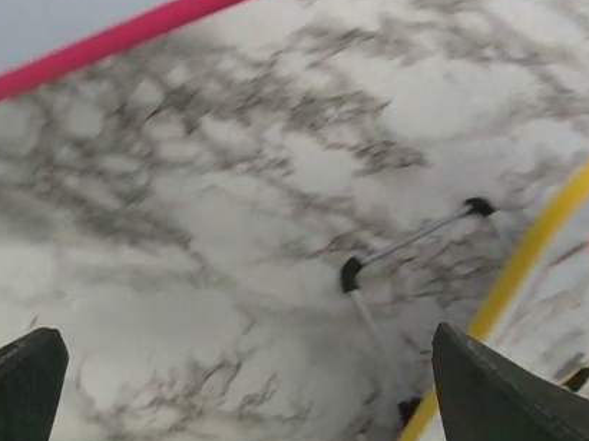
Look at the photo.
- For the spot at x=585, y=261 and the spot at x=389, y=340, whose distance to the camera is larger?
[A] the spot at x=389, y=340 [B] the spot at x=585, y=261
- [A]
- If I drew a straight line from the spot at x=585, y=261 to the spot at x=538, y=388, how long would it be?
[A] 5 in [B] 9 in
- [A]
- For the spot at x=348, y=116 and the spot at x=247, y=375, whose distance to the camera is larger?
[A] the spot at x=348, y=116 [B] the spot at x=247, y=375
- [A]
- In three-dimensional space, how far apart are the spot at x=247, y=375 and the spot at x=393, y=112?
[A] 18 in [B] 9 in [C] 2 in [D] 4 in
- [B]
